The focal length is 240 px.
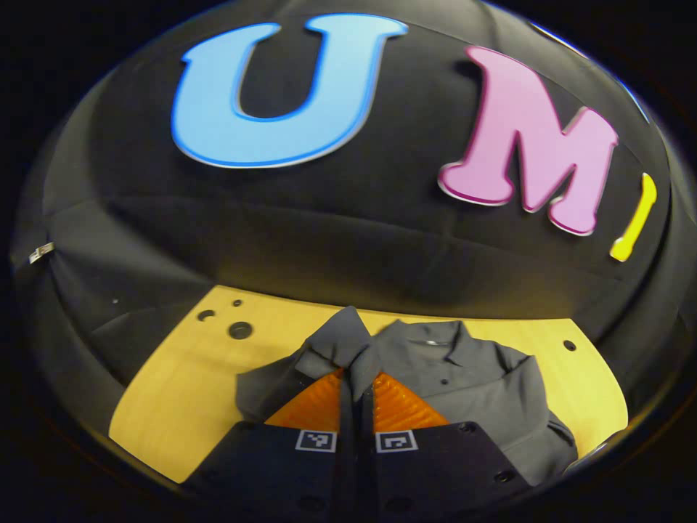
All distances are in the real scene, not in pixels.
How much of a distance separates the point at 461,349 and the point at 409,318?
0.147 meters

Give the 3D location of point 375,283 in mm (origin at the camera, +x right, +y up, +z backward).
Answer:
(51, -48, -440)

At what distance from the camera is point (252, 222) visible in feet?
1.184

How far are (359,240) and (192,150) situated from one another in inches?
12.67

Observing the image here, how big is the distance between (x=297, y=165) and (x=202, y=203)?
0.636 feet

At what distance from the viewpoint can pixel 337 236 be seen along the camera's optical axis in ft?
1.209

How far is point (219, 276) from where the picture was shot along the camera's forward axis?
482mm

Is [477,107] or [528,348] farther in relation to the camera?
[528,348]

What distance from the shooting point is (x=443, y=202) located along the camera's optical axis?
0.305 m

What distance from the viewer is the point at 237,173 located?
29.6 centimetres

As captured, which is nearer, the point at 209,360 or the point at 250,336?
the point at 209,360

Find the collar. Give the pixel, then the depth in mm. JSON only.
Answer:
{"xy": [430, 333], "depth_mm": 462}

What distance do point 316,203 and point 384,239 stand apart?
0.123 m

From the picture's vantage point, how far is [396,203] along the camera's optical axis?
0.317 m

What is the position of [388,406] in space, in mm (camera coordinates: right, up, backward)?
(18, -78, -89)

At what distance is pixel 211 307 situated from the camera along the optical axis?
1.540 ft

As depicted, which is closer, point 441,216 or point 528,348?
point 441,216

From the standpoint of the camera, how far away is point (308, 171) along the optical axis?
0.293 meters

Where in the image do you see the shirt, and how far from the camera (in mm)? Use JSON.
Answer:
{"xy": [475, 385], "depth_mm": 341}
